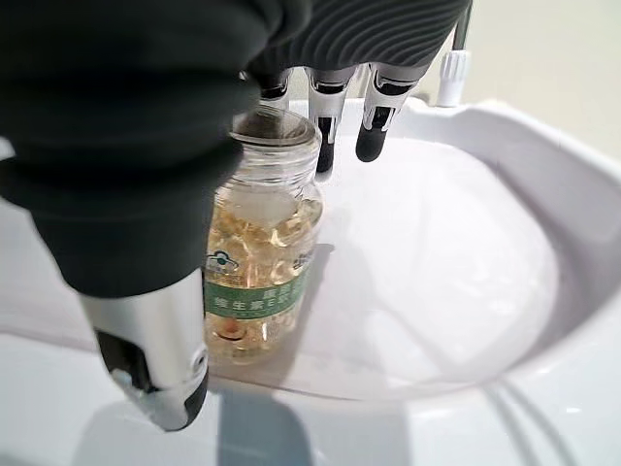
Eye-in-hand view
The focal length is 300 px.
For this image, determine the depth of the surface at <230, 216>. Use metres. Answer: 0.102 metres.
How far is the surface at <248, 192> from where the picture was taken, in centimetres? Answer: 10.0 centimetres.
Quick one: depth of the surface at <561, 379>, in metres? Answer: 0.092 metres.
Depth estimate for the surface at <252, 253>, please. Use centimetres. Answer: 10.7 centimetres.
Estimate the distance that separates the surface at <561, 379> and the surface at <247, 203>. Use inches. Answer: 4.5 inches.
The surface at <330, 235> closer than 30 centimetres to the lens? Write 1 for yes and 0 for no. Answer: 1
